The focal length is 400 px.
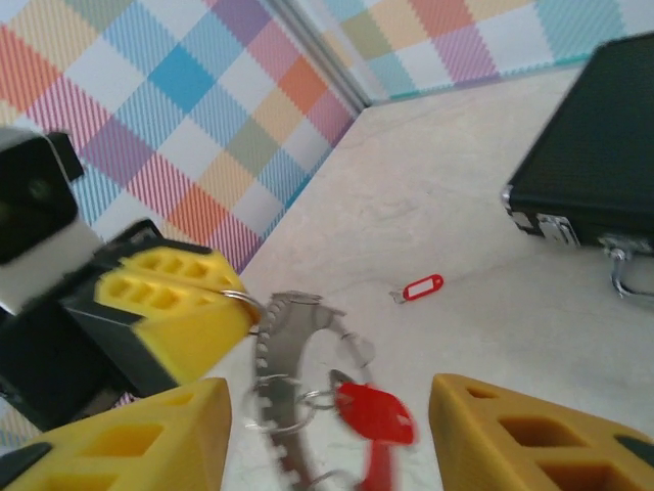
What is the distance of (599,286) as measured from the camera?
324 mm

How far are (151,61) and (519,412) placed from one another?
78.1 cm

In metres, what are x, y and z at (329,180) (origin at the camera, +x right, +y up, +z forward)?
(0.014, 0.126, 0.764)

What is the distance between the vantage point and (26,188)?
6.02 inches

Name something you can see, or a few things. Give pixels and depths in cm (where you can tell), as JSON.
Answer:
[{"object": "black hard case", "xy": [603, 165], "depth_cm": 31.2}, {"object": "thin silvery wire keyring", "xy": [274, 349]}, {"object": "hanging red-tagged key", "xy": [373, 414]}]

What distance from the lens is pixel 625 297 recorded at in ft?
1.006

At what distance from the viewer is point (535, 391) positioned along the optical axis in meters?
0.309

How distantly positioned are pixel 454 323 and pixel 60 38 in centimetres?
70.2

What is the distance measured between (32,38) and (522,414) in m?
0.786

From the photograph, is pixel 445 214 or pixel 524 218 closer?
pixel 524 218

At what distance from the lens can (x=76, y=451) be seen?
6.2 cm

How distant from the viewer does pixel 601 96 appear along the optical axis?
35.4cm

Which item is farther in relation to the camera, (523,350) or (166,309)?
(523,350)

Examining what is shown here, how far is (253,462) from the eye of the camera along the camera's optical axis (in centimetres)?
45.7

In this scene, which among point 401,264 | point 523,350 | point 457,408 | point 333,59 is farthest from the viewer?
point 333,59

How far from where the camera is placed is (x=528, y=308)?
35.4 centimetres

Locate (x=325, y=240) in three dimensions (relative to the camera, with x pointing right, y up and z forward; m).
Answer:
(0.005, 0.010, 0.644)

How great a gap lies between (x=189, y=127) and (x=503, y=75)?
0.540 meters
